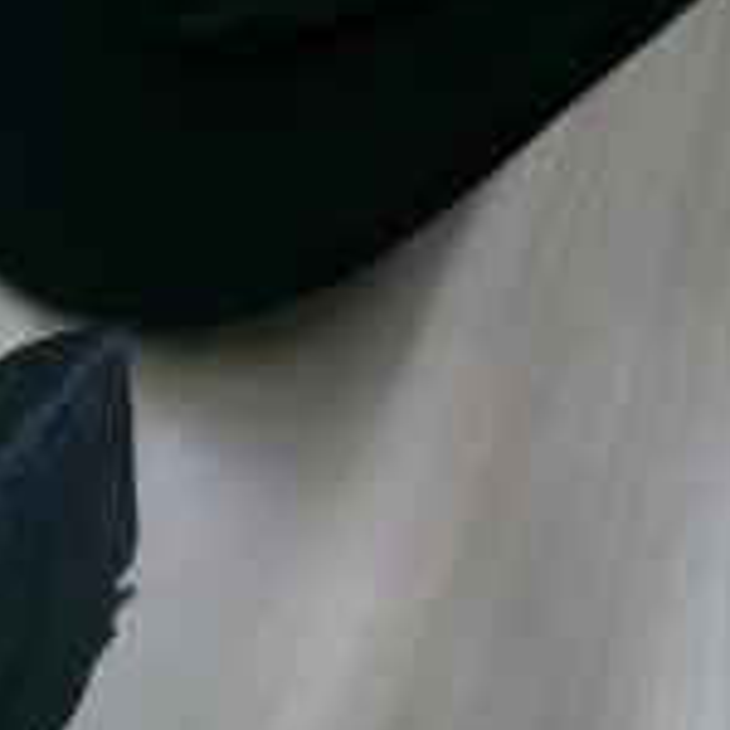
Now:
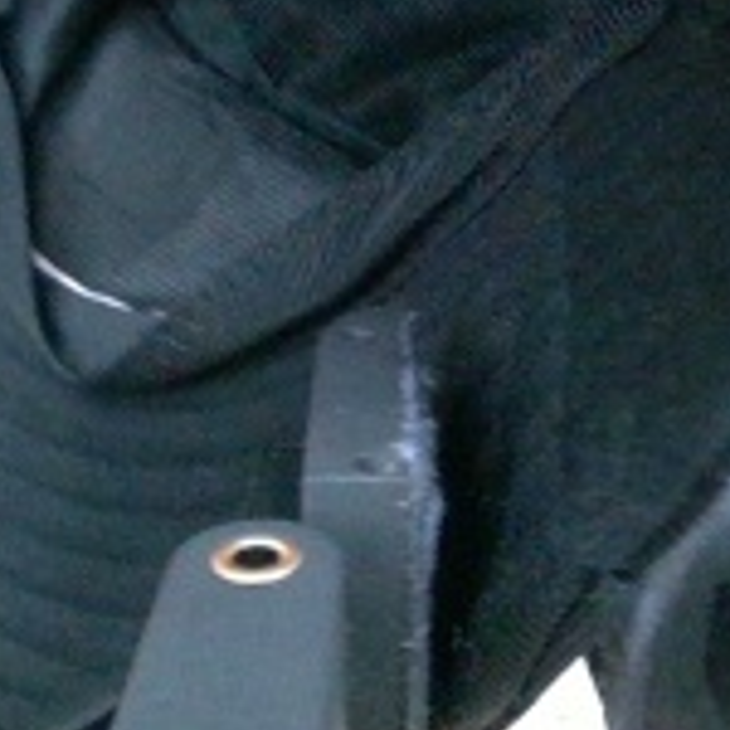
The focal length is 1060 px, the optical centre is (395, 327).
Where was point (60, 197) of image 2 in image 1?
out of view
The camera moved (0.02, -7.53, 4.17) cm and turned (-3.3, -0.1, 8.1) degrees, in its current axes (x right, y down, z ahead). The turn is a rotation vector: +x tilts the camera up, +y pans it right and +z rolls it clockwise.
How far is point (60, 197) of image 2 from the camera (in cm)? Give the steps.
Match in image 1: out of view, so can't triangulate
Depth by eye ≈ 22.5 cm
